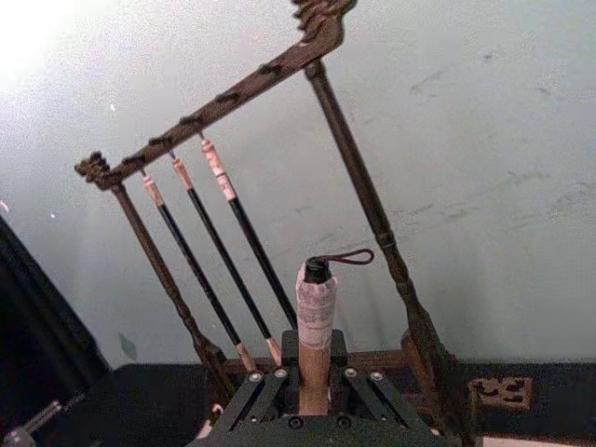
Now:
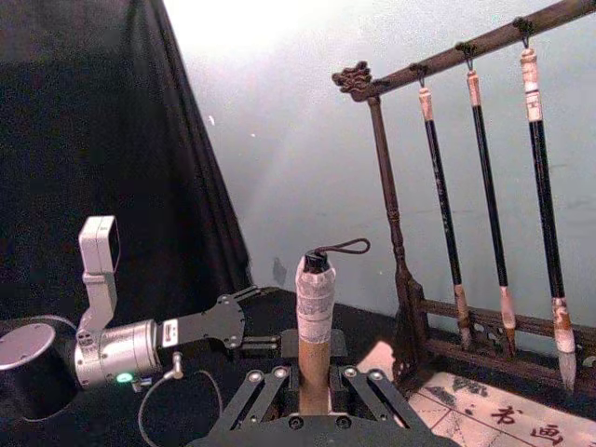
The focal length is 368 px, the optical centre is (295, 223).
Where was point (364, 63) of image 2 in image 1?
[99, 154]
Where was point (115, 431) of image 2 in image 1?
out of view
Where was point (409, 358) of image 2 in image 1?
hidden
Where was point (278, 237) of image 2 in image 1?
[115, 313]
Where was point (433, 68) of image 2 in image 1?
[148, 158]
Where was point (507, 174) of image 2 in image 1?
[272, 220]
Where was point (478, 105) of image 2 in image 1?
[191, 188]
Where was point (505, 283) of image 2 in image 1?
[268, 335]
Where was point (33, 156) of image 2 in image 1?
out of view
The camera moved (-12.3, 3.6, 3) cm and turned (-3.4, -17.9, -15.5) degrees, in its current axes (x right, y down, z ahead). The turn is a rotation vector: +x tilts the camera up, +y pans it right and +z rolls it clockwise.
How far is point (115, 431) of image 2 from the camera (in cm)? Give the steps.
Match in image 1: out of view, so can't triangulate
Estimated depth ≈ 54.6 cm
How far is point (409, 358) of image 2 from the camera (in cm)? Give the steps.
Match in image 1: hidden, so can't triangulate
Estimated depth ≈ 41.0 cm
